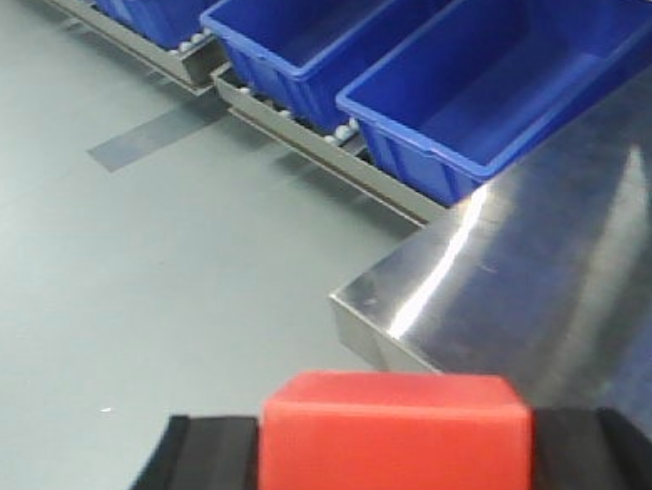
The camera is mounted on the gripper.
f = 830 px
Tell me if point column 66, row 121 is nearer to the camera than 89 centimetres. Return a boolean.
False
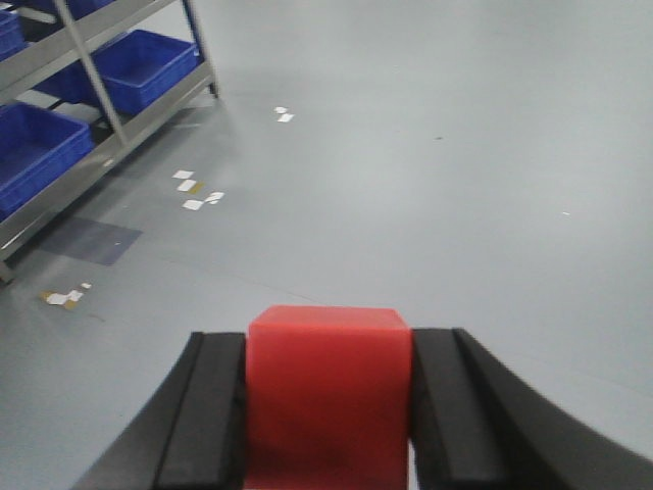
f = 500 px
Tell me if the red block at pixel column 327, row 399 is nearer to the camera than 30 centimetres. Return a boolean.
True
